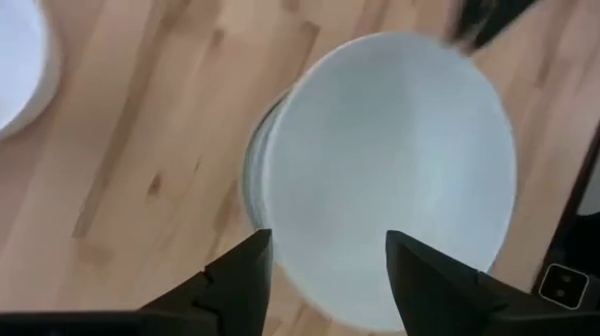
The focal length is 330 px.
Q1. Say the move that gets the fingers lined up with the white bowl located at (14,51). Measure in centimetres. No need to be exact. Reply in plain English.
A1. 24 cm left and 7 cm up, then it's aligned.

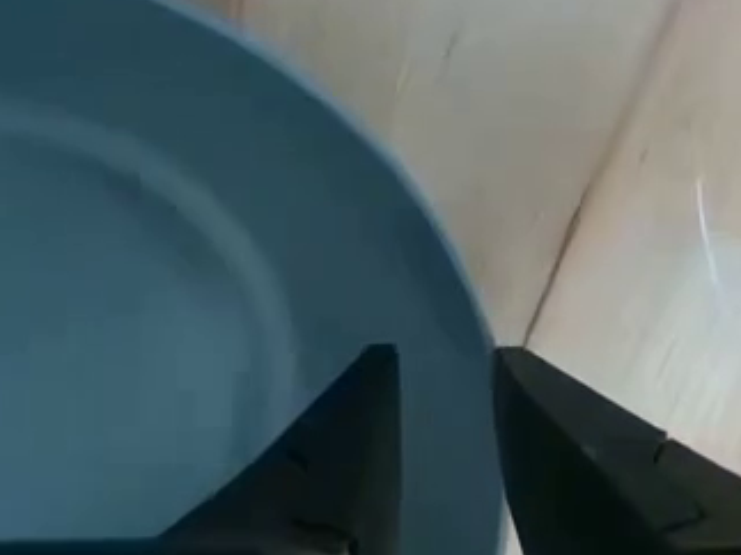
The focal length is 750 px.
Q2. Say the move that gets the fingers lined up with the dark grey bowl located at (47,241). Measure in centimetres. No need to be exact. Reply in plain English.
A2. 7 cm left and 1 cm up, then it's aligned.

